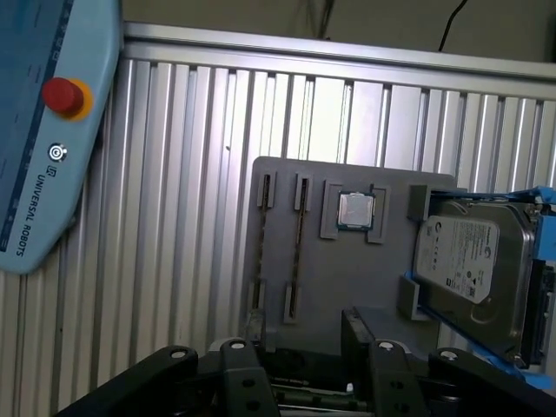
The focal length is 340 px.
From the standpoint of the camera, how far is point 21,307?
1.185ft

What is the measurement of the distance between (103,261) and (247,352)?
0.305 m

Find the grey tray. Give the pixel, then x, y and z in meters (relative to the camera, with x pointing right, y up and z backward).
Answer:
(347,278), at (0.071, -0.068, -0.350)

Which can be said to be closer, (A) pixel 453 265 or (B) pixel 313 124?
(A) pixel 453 265

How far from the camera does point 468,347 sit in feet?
1.186

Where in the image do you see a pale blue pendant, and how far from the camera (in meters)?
(36, 131), 0.311 meters

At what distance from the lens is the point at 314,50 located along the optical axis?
34.3 cm

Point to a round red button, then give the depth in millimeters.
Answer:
[62, 96], 287 millimeters

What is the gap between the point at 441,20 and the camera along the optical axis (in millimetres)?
867

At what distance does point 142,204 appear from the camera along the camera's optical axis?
1.152 ft

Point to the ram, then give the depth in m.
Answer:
(298, 248), 0.345 m

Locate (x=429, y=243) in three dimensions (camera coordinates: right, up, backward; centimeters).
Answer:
(13.9, -2.9, -31.5)

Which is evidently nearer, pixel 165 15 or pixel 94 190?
pixel 94 190

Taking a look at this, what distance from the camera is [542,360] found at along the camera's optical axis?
204 mm

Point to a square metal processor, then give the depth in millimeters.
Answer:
(354, 212), 335 millimeters

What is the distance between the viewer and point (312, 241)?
348mm

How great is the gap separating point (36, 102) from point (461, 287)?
0.397 m

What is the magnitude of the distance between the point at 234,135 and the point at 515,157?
0.950ft

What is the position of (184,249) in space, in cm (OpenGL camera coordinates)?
(-9.7, -3.9, -35.4)

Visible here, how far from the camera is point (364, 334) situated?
4.88 inches

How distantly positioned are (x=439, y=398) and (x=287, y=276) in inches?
9.85

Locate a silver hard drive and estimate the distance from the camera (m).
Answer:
(468,252), 0.256 m

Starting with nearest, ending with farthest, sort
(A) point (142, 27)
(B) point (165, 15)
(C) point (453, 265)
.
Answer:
(C) point (453, 265) → (A) point (142, 27) → (B) point (165, 15)
